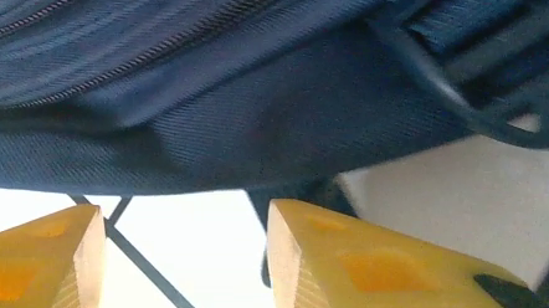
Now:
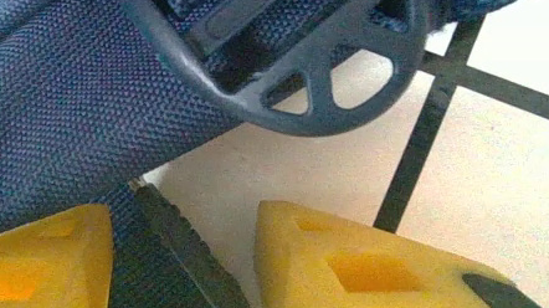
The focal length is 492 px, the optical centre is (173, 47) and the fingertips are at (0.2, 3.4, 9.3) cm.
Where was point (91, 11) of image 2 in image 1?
[358, 46]
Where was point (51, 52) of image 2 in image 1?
[326, 68]
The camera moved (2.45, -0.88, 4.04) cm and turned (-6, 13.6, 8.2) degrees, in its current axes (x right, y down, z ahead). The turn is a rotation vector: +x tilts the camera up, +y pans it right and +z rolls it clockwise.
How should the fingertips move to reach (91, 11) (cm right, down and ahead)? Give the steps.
Match in image 1: (358, 46)
Lens distortion: small
With the camera's turn undone = (358, 46) rotated by (6, -13.6, -8.2) degrees = (229, -21)
Parallax in x = 229 - 91 = 138 px
Pixels from centre = 229 - 173 = 56 px
Depth = (focal length * move right - pixels from centre * move ahead) / parallax = (492 * 2.45 - 56 * 4.04) / 138 = (1205.4 - 226.24) / 138 = 979.16 / 138 = 7.1 cm
Right of the camera = (x - centre x) * depth / focal length = (91 - 173) * 7.1 / 492 = -1.2 cm
Down from the camera = (y - centre y) * depth / focal length = (11 - 47) * 7.1 / 492 = -0.5 cm
Offset = (right, down, depth) - fingertips = (-1.2, -0.5, 7.1) - (0.2, 3.4, 9.3) = (-1.4, -3.9, -2.2) cm
Between the fingers? no
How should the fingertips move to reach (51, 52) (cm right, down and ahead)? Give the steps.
Match in image 1: (326, 68)
Lens distortion: small
With the camera's turn undone = (326, 68) rotated by (6, -13.6, -8.2) degrees = (203, 4)
Parallax in x = 203 - 51 = 152 px
Pixels from centre = 203 - 173 = 30 px
Depth = (focal length * move right - pixels from centre * move ahead) / parallax = (492 * 2.45 - 30 * 4.04) / 152 = (1205.4 - 121.2) / 152 = 1084.2 / 152 = 7.1 cm
Right of the camera = (x - centre x) * depth / focal length = (51 - 173) * 7.1 / 492 = -1.8 cm
Down from the camera = (y - centre y) * depth / focal length = (52 - 47) * 7.1 / 492 = 0.1 cm
Offset = (right, down, depth) - fingertips = (-1.8, 0.1, 7.1) - (0.2, 3.4, 9.3) = (-2.0, -3.3, -2.2) cm
Between the fingers? no
